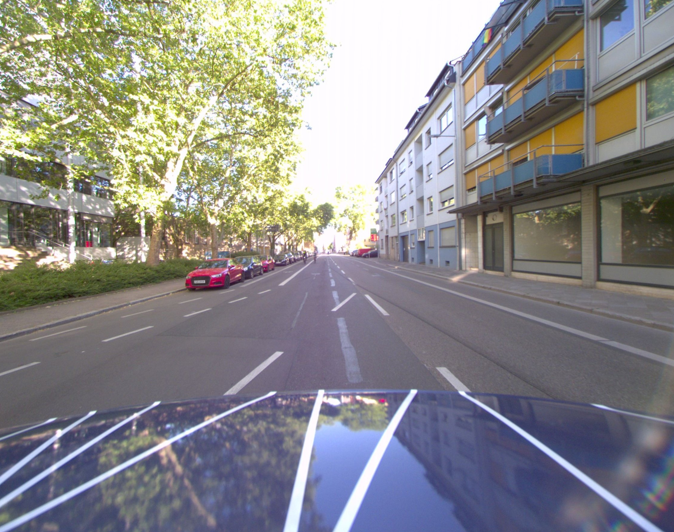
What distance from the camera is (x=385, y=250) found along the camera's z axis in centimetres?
4107

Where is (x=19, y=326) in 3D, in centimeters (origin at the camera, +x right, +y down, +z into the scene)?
(-794, 150, 646)

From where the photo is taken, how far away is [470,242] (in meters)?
17.3

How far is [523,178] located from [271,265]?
1849 centimetres

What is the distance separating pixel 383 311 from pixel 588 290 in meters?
7.29

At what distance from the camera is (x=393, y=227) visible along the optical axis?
35375 millimetres

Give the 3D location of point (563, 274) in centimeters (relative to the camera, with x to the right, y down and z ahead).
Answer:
(833, 27, 1062)

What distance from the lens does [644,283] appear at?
808 cm

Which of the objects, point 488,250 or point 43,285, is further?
point 488,250

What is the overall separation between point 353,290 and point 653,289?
8647 mm

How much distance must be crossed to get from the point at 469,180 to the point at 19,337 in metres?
19.7

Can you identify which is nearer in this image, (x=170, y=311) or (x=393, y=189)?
(x=170, y=311)

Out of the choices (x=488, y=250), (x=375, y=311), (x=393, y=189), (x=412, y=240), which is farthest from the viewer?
(x=393, y=189)

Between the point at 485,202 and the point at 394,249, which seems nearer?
the point at 485,202

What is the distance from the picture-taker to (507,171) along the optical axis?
1315 cm

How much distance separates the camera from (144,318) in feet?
24.5

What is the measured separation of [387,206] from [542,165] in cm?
3112

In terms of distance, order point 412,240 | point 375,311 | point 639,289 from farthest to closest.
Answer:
point 412,240, point 639,289, point 375,311

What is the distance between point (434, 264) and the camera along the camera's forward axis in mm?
22511

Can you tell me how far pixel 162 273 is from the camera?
14120 millimetres

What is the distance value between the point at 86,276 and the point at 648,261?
981 inches

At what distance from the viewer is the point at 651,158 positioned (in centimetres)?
673

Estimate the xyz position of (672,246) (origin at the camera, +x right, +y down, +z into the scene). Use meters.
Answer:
(15.55, -0.95, 13.59)
